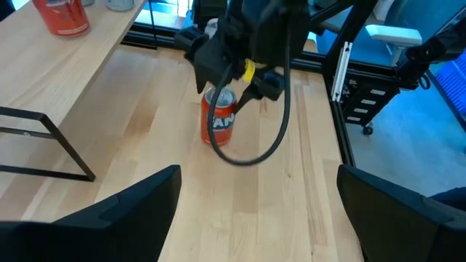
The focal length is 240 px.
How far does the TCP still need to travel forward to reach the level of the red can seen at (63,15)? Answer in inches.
13 inches
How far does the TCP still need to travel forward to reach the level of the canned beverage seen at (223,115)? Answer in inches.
12 inches
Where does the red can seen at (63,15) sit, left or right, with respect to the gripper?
left
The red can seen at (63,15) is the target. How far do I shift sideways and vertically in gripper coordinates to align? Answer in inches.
11 inches left, 4 inches up
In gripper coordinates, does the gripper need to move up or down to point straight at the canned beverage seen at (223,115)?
down
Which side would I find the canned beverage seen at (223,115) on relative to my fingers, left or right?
left
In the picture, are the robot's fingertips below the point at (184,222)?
no
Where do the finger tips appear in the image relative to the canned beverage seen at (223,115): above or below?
below
